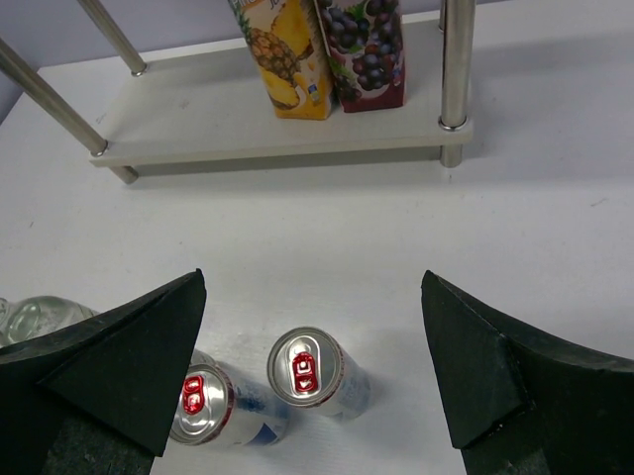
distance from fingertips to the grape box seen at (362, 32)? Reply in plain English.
roughly 0.294 meters
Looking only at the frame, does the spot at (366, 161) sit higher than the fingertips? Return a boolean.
True.
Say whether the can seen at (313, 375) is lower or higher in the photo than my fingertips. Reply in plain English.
In the photo, the can seen at (313, 375) appears lower than the fingertips.
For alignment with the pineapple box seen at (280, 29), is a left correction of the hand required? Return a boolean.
True
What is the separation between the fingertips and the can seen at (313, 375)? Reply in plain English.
It measures 0.125 meters.
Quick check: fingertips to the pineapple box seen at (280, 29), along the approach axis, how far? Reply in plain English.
0.295 meters from the fingertips.
